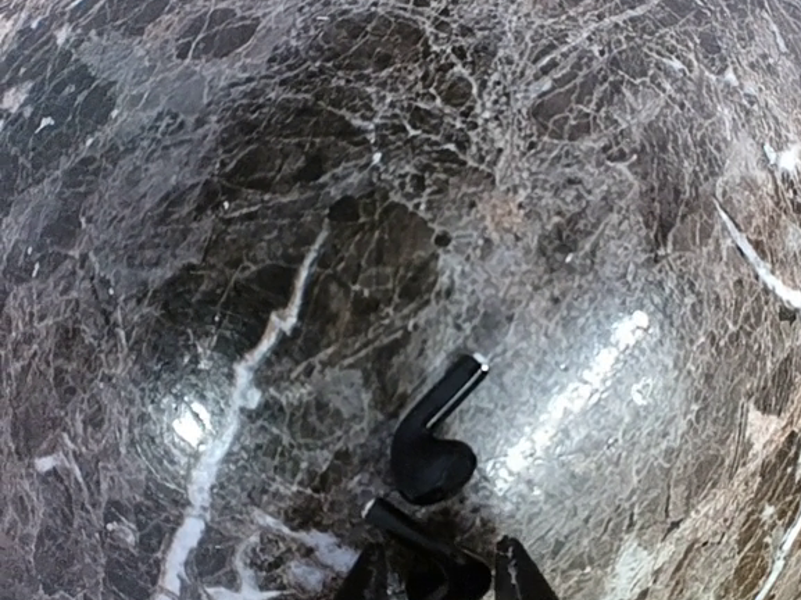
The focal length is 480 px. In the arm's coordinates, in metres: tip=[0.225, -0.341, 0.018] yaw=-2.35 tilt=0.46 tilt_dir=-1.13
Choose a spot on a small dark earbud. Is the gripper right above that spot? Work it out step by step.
Small dark earbud: pixel (433, 467)
Going straight down, the gripper lands at: (444, 561)
Gap right in the image ~ -0.003 m
Gap up in the image ~ 0.025 m
Image right, in the arm's axes = (cos(yaw), sin(yaw)) = (cos(-2.35), sin(-2.35)) = (-0.703, -0.711)
Image up, in the arm's axes = (-sin(yaw), cos(yaw)) = (0.711, -0.703)
Move = gap right * image right + gap up * image up = -0.003 * (-0.703, -0.711) + 0.025 * (0.711, -0.703) = (0.020, -0.015) m
Target = tip + move = (0.225, -0.341) + (0.020, -0.015) = (0.245, -0.356) m
Distance to move = sqrt(0.020**2 + (-0.015)**2) = 0.025 m
Lined up (within 0.02 m)? 0.025 >= 0.02, so no
